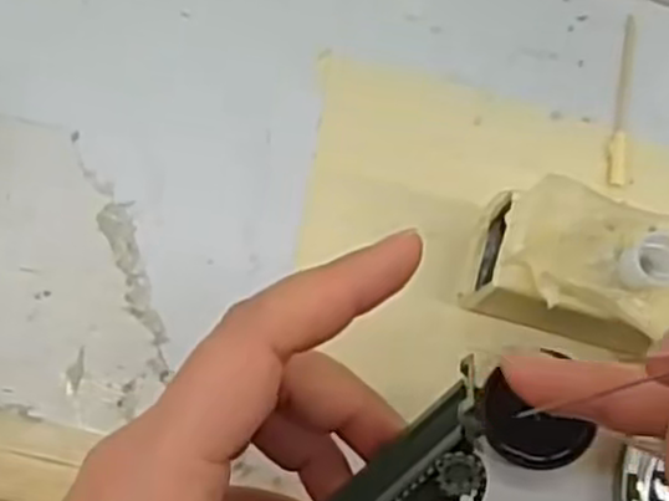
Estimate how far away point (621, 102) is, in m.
0.30
